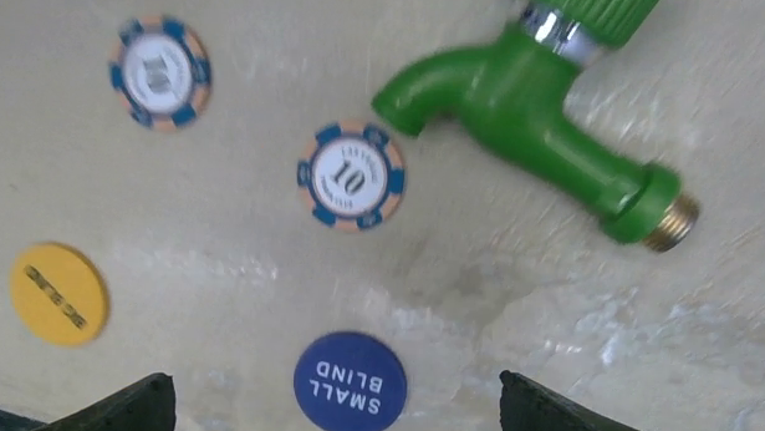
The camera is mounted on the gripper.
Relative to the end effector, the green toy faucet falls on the right.
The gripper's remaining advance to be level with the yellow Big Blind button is 8 centimeters.
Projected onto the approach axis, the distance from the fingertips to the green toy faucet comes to 7 centimeters.
